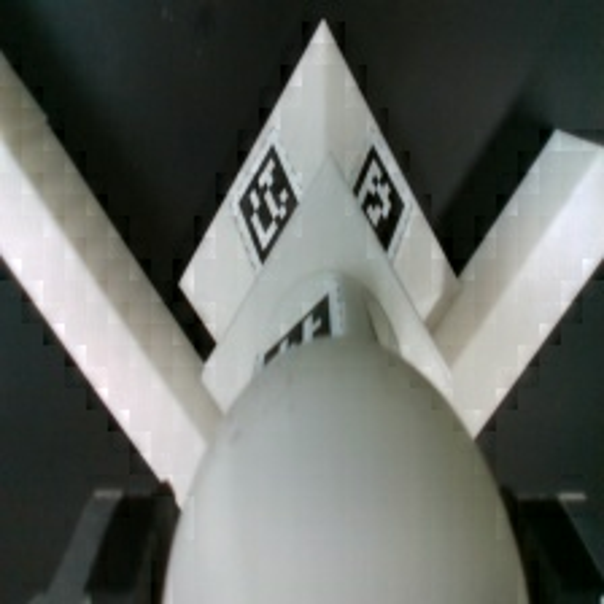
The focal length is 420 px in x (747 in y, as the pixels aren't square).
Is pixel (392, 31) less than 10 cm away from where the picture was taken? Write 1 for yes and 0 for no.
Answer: 0
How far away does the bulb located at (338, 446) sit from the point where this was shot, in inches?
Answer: 2.6 in
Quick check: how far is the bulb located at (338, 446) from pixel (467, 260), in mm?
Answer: 142 mm
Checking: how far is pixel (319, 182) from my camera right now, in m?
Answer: 0.120 m
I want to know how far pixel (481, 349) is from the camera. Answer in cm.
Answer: 16.3 cm
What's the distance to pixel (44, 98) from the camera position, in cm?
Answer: 17.4 cm
